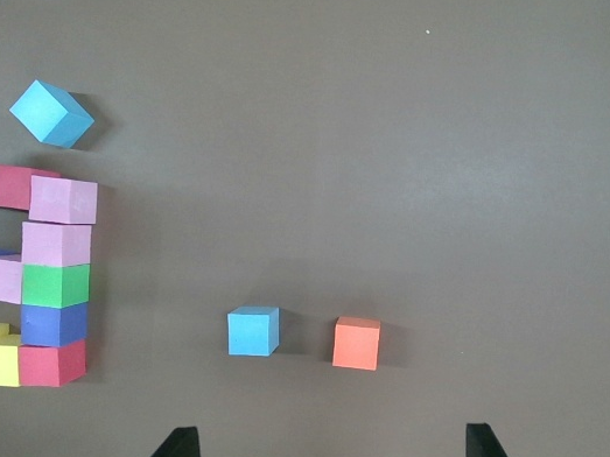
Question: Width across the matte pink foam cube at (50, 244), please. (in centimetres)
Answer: 5.8 cm

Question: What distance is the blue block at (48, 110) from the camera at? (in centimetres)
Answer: 62.0 cm

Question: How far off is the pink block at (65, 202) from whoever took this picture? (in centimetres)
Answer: 64.1 cm

